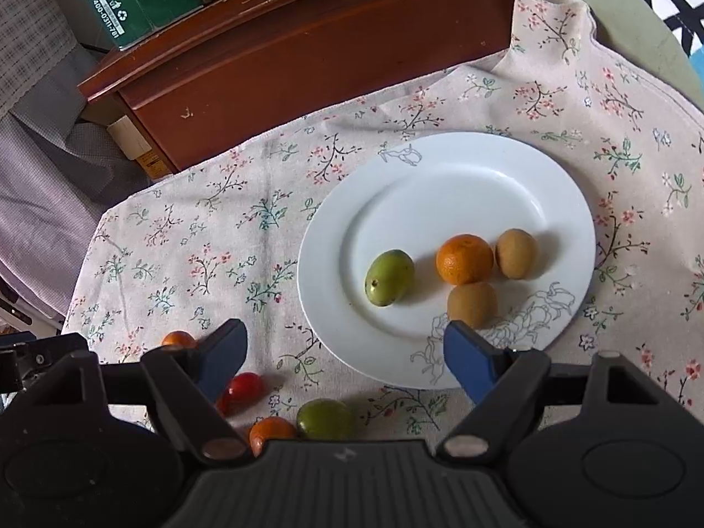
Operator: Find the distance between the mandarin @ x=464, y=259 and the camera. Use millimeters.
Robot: Maybe 233 millimeters.
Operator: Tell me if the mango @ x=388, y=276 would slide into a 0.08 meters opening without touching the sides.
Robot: Yes.
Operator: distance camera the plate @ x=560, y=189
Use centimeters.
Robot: Around 25.7 centimeters.
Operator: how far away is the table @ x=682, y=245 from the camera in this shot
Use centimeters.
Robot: Roughly 20.2 centimeters.
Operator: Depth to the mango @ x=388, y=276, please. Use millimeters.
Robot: The mango @ x=388, y=276 sits about 251 millimeters away.
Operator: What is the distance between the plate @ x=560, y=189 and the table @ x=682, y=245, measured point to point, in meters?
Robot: Looks like 0.098 meters.
